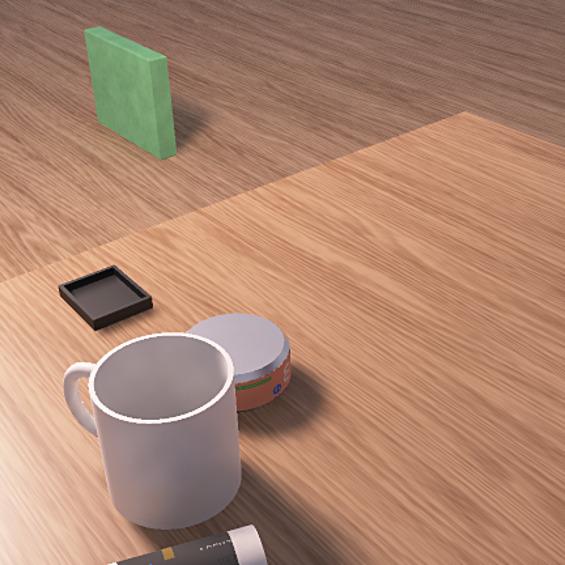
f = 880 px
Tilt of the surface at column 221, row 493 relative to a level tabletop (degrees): 90
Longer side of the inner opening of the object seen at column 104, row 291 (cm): 6.2
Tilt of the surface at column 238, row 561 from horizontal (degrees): 28
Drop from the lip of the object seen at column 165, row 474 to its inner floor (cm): 8.0
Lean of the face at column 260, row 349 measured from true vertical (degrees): 90
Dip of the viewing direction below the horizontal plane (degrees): 33
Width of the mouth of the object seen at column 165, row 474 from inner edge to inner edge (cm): 8.2
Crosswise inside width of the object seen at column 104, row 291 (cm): 4.9
